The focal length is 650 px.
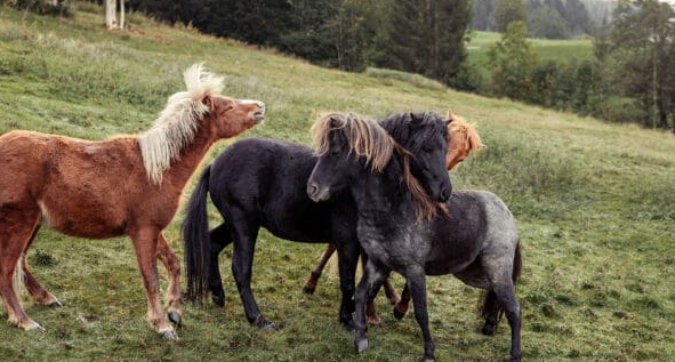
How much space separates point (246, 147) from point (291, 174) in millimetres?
609

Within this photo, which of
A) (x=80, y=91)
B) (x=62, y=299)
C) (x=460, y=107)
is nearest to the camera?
(x=62, y=299)

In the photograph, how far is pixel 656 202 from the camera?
1635cm

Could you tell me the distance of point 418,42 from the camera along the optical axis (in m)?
56.4

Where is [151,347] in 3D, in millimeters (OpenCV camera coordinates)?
(-1680, 1507, 5928)

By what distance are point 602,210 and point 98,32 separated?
2679 cm

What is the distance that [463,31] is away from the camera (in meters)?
56.4

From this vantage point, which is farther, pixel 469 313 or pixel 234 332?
pixel 469 313

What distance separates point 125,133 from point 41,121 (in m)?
1.65

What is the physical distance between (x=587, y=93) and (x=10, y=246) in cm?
6591

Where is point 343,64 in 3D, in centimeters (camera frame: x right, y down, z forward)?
(54, -1071, 5947)

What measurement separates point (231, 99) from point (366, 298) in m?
2.45

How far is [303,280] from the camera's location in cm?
872

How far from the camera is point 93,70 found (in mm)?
18606

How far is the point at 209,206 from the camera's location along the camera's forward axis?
438 inches

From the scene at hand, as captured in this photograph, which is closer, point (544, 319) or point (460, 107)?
point (544, 319)

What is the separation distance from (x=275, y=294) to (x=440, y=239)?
252 cm

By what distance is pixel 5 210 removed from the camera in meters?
5.65

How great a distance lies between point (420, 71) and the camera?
57444mm

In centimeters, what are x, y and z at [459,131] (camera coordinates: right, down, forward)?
(151, -61, 791)

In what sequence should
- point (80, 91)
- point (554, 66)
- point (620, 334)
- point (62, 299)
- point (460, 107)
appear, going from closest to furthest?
1. point (62, 299)
2. point (620, 334)
3. point (80, 91)
4. point (460, 107)
5. point (554, 66)

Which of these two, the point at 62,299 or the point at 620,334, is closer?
the point at 62,299

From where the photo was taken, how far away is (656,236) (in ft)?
44.3
